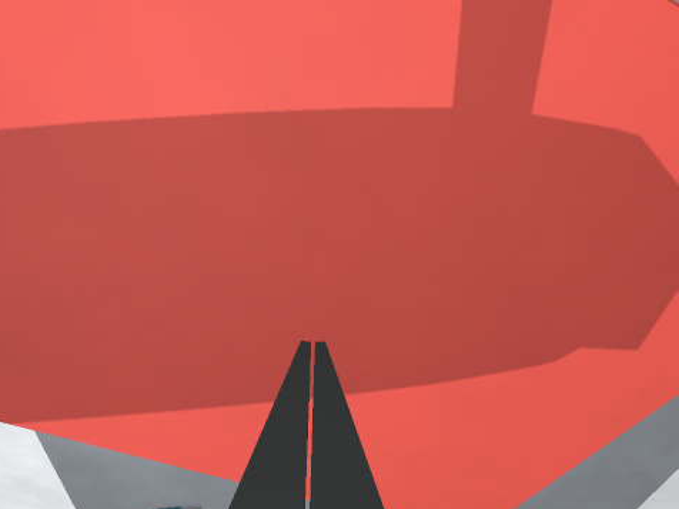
<question>How much farther forward along the tool axis is the box at pixel [320, 217] than the fingertips (mm)? Return JSON.</question>
<answer>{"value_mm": 30}</answer>
<question>How far apart are the fingertips and the surface at [208, 197] (mm)? Return JSON.</question>
<answer>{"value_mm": 52}</answer>
<question>Is the surface at [173, 302] within a radius of 100mm around the gripper fingertips? Return JSON.</question>
<answer>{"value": true}</answer>
<question>For alignment with the surface at [99, 184], what lateral step should the arm take (mm)? Return JSON. Positive means left.</question>
<answer>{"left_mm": 59}</answer>
<question>If the jaws kept going straight ahead, would they pass within 40mm of the box at pixel [320, 217]? Return JSON.</question>
<answer>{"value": true}</answer>
<question>How much reach is still needed along the approach axis to get level with the surface at [99, 184] (mm)? Return JSON.</question>
<answer>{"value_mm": 31}</answer>
